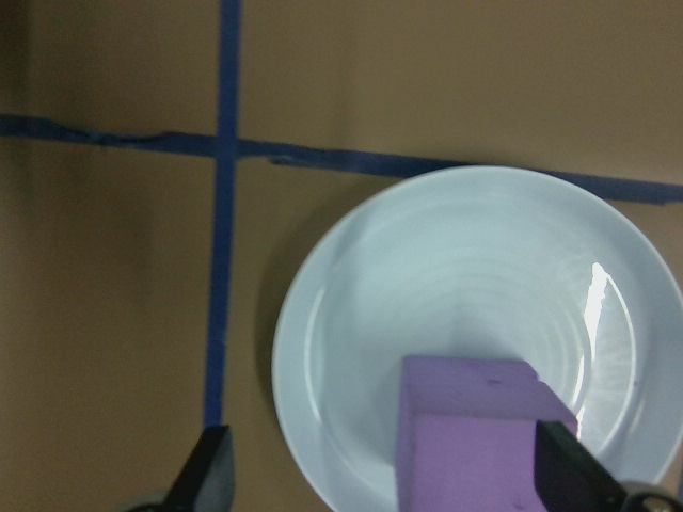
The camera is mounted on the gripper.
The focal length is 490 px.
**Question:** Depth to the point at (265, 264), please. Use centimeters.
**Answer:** 24.4 cm.

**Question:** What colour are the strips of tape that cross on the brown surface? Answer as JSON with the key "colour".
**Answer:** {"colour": "blue"}

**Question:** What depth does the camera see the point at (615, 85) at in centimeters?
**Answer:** 23.2 cm.

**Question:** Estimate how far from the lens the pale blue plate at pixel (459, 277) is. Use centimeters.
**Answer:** 24.1 cm.

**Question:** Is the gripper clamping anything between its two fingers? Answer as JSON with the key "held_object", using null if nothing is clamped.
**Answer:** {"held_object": null}

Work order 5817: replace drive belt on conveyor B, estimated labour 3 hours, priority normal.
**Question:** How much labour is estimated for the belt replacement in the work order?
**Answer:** 3 hours

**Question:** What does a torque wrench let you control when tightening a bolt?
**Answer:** It lets you control how much turning force is applied to the bolt.

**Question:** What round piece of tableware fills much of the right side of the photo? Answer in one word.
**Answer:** Plate

